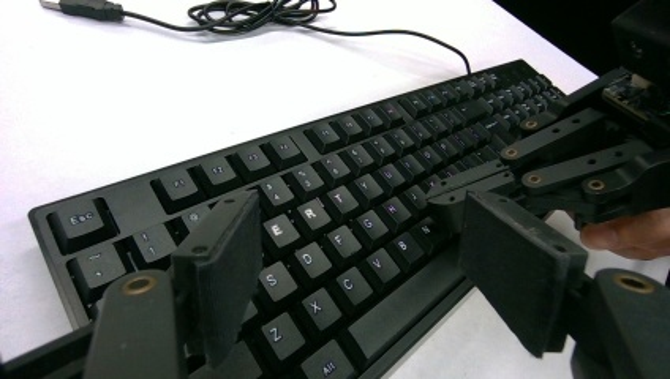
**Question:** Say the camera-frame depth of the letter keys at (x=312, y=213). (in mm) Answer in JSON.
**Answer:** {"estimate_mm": 165}

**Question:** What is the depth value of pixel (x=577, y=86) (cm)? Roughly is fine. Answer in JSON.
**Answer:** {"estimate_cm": 41}

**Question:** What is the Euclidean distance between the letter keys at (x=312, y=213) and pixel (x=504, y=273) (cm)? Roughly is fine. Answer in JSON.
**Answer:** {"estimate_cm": 10}

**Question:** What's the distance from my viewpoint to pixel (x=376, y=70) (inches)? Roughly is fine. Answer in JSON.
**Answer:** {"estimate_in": 12}

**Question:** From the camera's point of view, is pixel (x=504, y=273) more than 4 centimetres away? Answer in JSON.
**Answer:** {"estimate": true}

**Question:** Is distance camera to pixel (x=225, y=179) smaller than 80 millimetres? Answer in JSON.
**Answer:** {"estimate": false}

